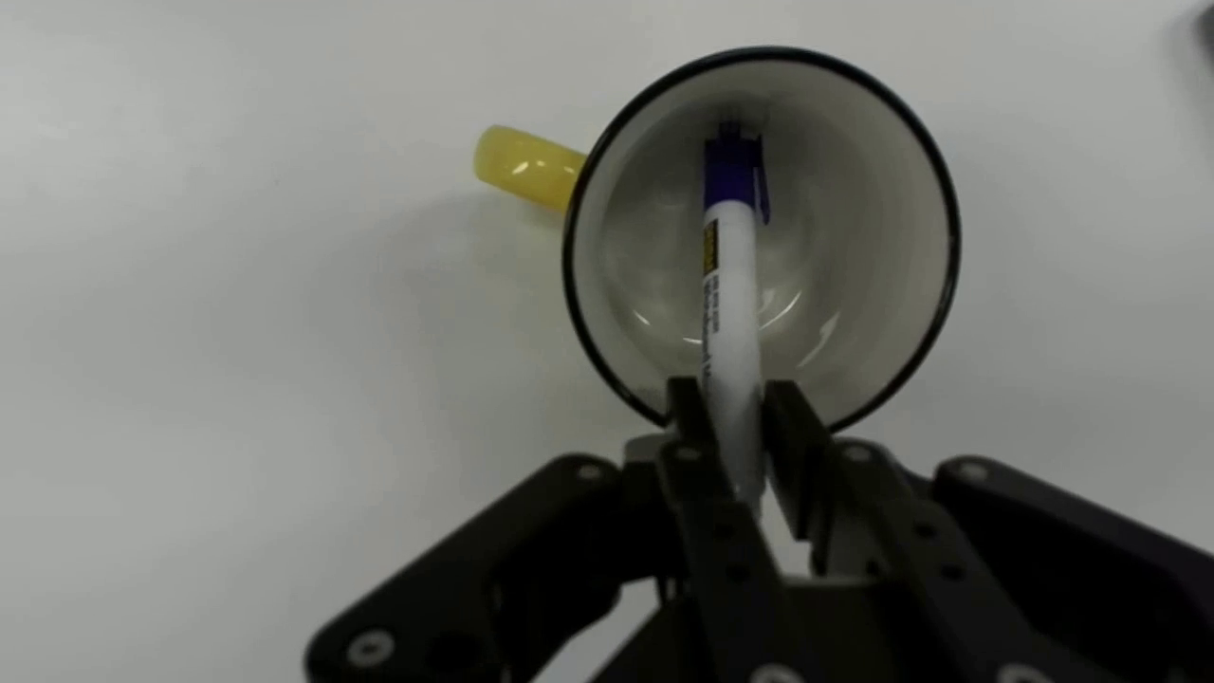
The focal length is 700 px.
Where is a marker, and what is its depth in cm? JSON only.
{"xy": [735, 178], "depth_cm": 19.7}
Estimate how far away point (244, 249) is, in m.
0.249
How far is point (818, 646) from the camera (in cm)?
8.4
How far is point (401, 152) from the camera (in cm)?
24.4
